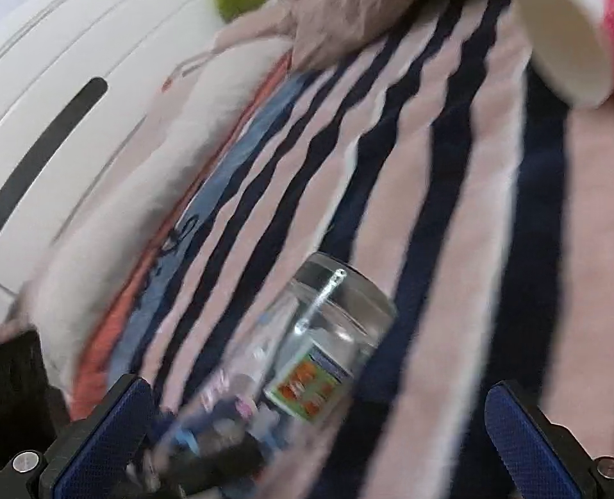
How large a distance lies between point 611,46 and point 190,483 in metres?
0.284

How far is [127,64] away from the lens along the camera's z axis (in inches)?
33.81

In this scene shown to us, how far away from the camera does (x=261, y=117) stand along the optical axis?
21.62 inches

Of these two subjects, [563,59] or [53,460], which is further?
[563,59]

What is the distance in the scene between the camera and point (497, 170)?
20.6 cm

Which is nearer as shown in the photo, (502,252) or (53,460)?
(53,460)

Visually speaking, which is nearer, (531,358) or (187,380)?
(531,358)

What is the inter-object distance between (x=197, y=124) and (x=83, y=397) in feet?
1.297

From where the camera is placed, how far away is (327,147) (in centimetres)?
35.3

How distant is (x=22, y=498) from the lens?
51 millimetres

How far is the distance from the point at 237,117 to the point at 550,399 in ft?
1.797

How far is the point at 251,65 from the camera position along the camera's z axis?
600 millimetres

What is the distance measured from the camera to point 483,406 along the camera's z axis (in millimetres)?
137

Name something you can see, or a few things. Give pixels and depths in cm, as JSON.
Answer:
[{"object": "white headboard", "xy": [28, 118], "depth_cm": 71.2}]

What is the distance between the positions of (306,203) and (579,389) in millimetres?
244

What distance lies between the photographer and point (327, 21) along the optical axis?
1.562 feet

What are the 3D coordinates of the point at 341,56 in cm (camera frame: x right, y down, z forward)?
(4.6, -26.6, 49.8)

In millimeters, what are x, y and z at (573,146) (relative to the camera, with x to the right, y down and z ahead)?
(140, -56, 170)
